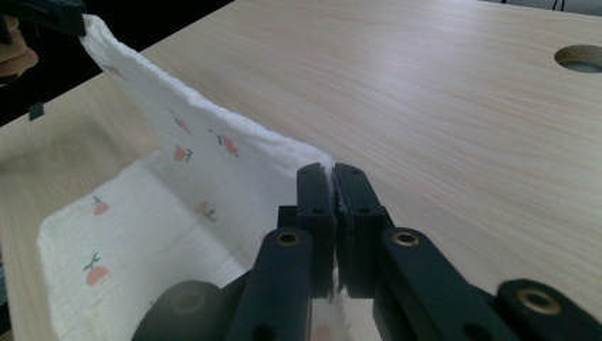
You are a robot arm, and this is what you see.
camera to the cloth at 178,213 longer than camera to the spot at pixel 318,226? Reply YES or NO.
YES
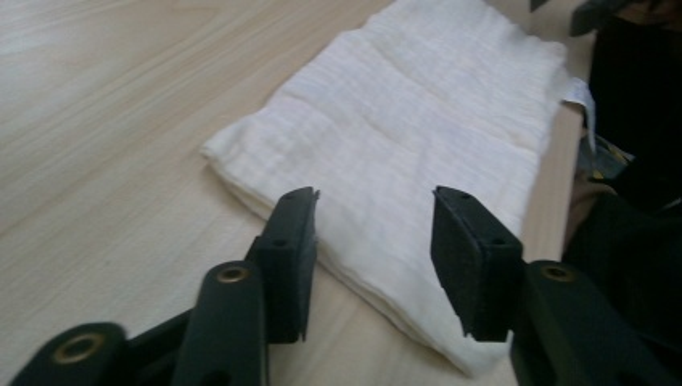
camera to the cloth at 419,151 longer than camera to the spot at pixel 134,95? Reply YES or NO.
YES
